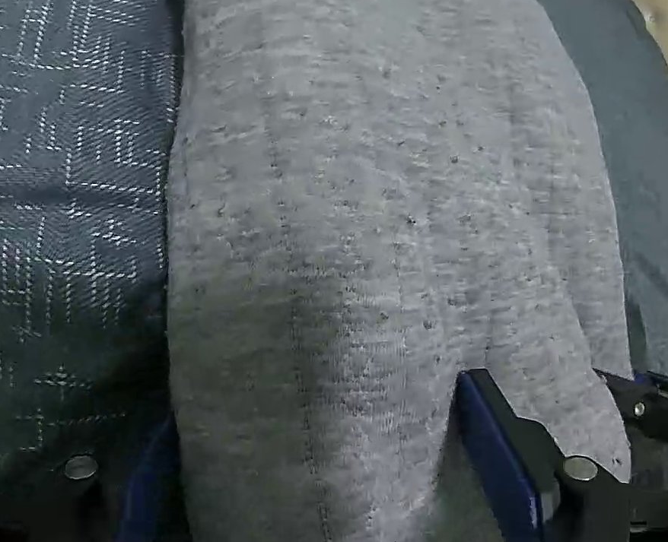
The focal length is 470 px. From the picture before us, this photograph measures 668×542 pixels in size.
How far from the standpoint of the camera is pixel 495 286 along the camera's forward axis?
125mm

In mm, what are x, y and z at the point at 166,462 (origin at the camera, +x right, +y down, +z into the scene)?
(-34, 40, 87)

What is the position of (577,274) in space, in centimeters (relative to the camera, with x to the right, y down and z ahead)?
(9.9, 0.3, 17.2)

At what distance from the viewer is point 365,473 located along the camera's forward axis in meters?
0.09

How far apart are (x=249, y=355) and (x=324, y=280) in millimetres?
20

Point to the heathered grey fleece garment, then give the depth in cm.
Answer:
(366, 154), 9.9 cm

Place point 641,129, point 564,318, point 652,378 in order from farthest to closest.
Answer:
point 641,129
point 652,378
point 564,318

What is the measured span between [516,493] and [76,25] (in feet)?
0.49

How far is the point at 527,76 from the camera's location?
172mm

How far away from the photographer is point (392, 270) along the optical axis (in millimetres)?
95

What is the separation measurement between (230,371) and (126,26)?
0.10 meters

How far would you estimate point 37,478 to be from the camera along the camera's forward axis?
0.256 feet

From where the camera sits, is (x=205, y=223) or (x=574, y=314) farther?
(x=574, y=314)

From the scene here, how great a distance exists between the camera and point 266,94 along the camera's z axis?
93 mm

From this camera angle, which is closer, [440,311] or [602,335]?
[440,311]

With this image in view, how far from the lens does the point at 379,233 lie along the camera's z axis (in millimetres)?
95

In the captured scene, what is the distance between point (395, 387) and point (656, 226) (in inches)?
17.26

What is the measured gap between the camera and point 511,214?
0.14 m
